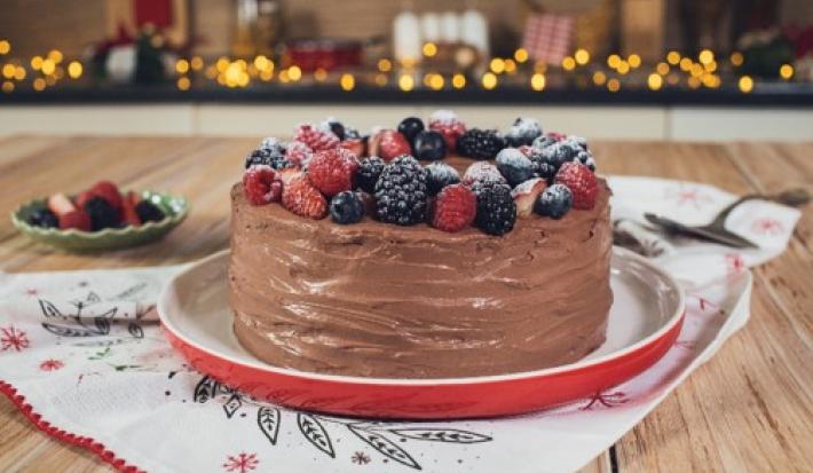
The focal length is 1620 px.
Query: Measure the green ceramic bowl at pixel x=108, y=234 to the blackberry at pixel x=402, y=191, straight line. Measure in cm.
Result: 31.4
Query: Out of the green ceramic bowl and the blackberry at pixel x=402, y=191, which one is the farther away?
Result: green ceramic bowl
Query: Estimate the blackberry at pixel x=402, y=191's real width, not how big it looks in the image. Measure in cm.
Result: 2.5
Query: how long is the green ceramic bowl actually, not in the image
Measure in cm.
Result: 10.9
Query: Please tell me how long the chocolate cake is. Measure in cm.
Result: 19.0
